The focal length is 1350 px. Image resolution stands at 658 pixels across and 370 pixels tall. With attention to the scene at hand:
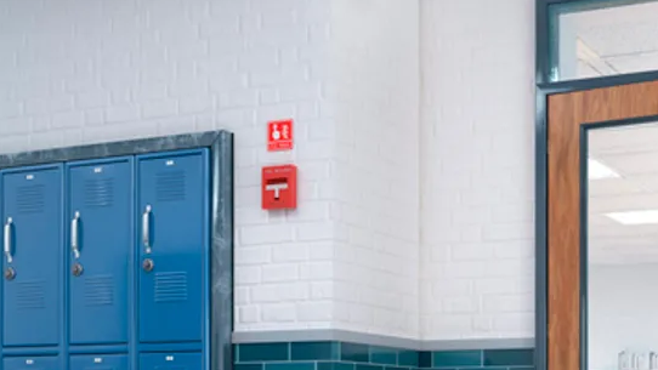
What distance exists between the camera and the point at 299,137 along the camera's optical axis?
6.21 meters

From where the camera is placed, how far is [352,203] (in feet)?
20.5

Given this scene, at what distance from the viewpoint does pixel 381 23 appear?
660cm

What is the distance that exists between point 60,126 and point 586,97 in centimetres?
260

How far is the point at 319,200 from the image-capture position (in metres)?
6.13

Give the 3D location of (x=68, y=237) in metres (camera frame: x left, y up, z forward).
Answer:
(1.24, -0.25, 6.68)

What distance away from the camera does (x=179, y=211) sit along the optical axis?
638 cm

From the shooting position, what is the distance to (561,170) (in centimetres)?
639

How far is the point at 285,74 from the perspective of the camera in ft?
20.6

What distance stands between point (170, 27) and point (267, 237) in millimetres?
1192

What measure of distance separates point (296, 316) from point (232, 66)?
123cm

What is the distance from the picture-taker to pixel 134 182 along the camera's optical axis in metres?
6.52

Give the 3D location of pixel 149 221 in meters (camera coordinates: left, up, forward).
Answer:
(0.83, -0.17, 6.43)

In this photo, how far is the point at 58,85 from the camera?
6948mm

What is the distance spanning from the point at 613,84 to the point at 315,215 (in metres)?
1.55

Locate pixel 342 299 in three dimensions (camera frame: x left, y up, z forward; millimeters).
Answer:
(-63, -515, 6122)

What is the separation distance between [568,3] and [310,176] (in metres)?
1.58

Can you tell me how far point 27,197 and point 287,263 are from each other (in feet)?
4.84
